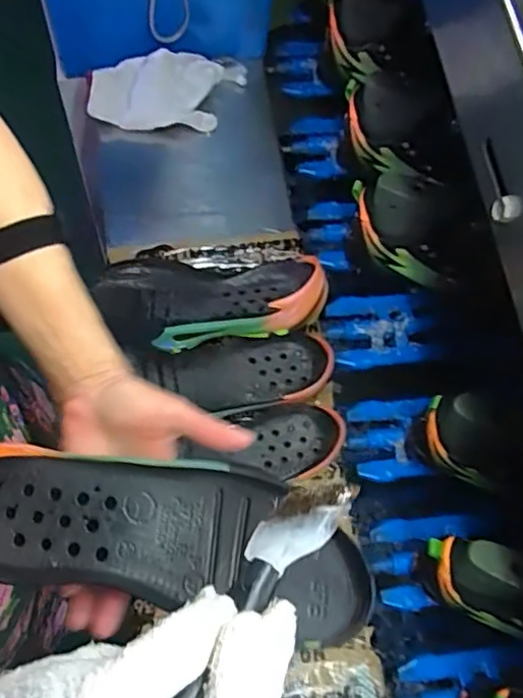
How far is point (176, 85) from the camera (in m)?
0.789
